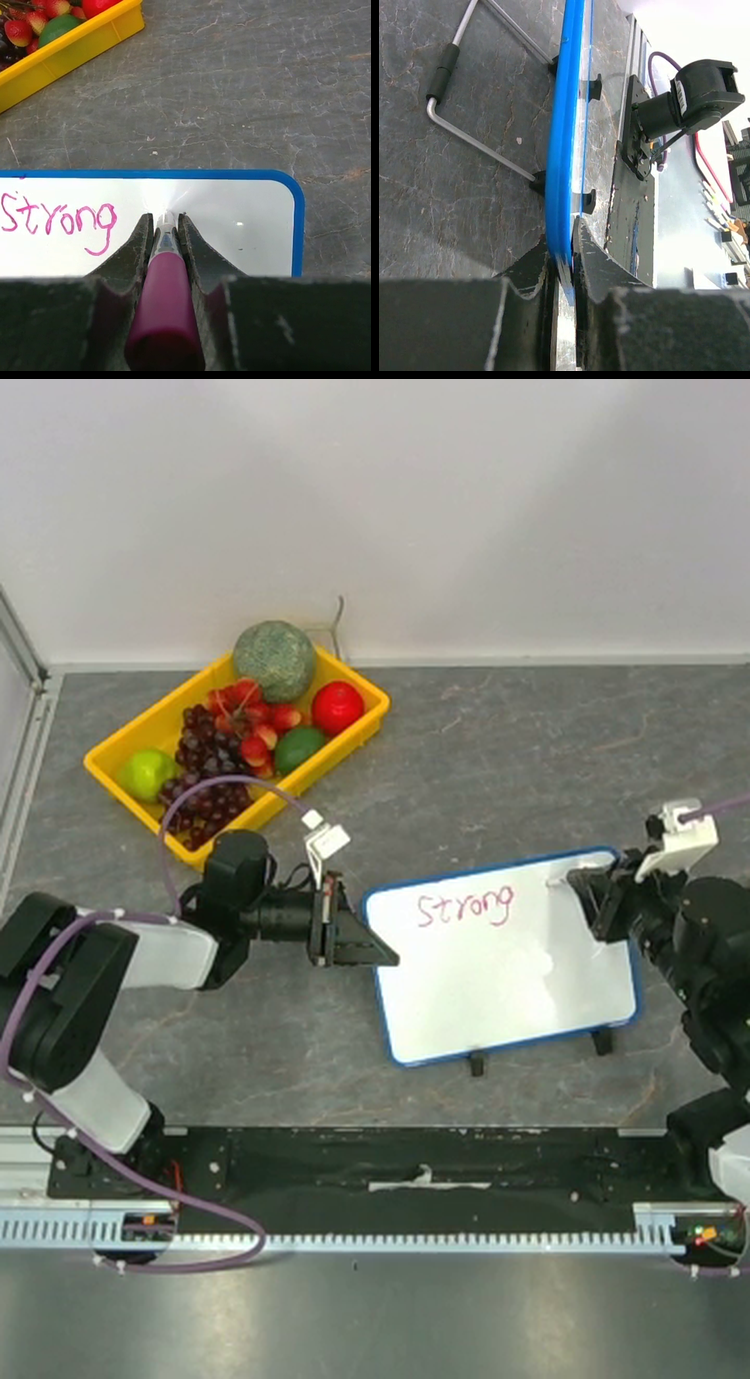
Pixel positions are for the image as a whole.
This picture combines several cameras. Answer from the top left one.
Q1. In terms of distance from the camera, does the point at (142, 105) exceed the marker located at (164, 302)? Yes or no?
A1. yes

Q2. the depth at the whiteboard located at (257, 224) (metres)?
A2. 0.196

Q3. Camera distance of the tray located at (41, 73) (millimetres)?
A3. 469

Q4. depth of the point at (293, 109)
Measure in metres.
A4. 0.381

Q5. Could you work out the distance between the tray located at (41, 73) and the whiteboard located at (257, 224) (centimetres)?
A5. 43.8

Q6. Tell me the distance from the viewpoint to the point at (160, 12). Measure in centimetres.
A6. 51.4

